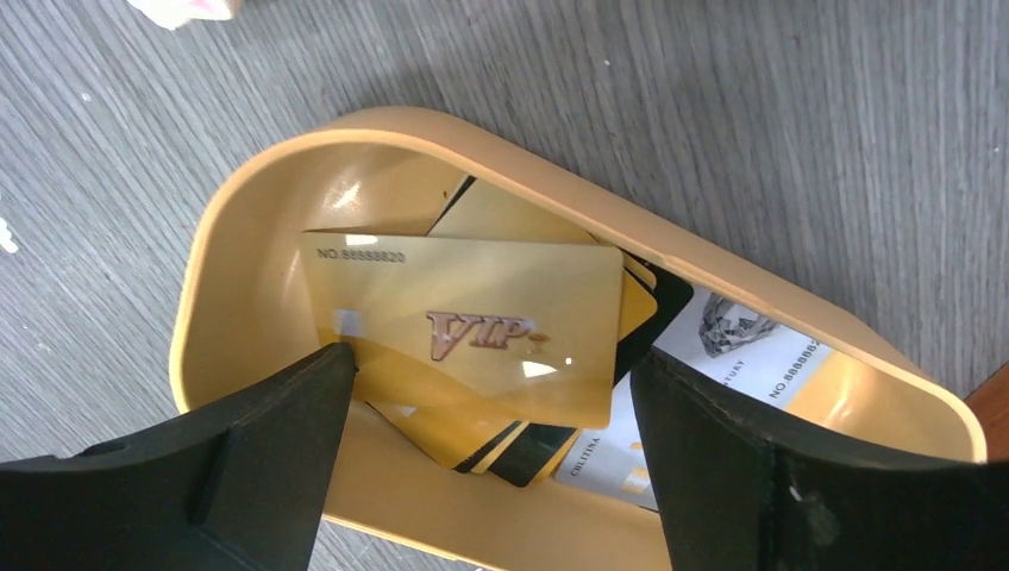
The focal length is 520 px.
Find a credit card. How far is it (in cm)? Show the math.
Pixel: (477, 320)
Opposite edges: (316, 323), (617, 337)
Apparent size = sqrt((617 - 316)^2 + (337 - 323)^2) = 301 px
True size: about 7.9 cm
Distance = focal length * true size / apparent size = 520 * 7.9 / 301 = 13.6 cm
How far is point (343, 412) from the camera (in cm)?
14.1
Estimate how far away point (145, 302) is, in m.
0.154
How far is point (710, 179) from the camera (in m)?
0.133
